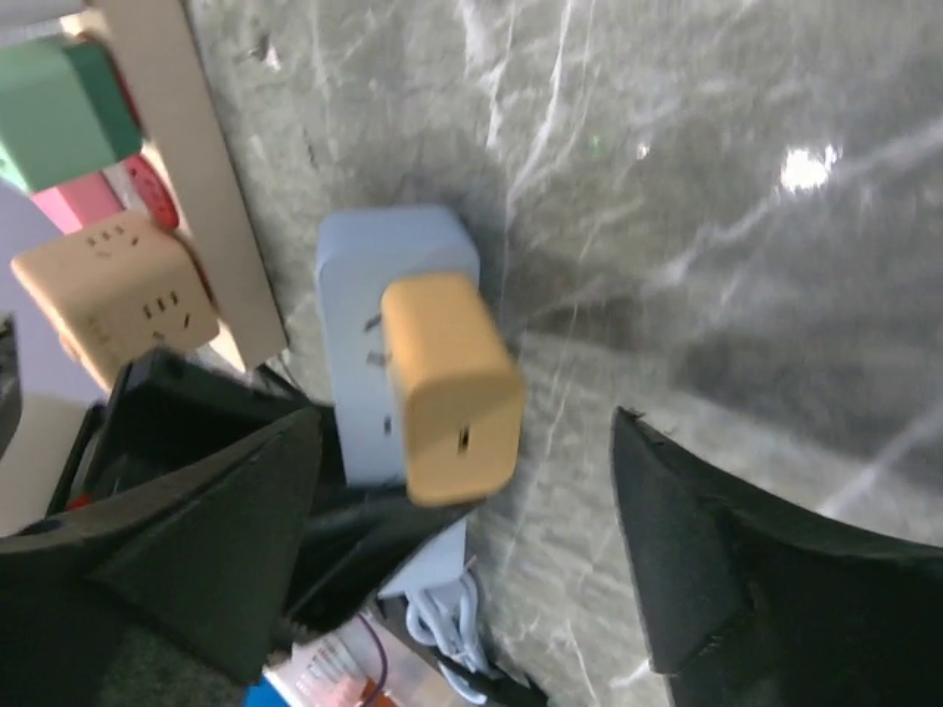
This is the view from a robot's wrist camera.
Prompt: If the image is covered over from the top downward, is the mint-green charger block near (67,121) hidden before the tan cube-shaped plug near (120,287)?
Response: Yes.

Prompt: Suppose the picture is shown in a mirror. Does the tan cube-shaped plug then appear on the left?
Response: No.

Prompt: If the gripper slid straight sideways into the mint-green charger block near (67,121), which side of the mint-green charger block near (67,121), as the camera sees it, would take the hit, left or right?
Response: Right.

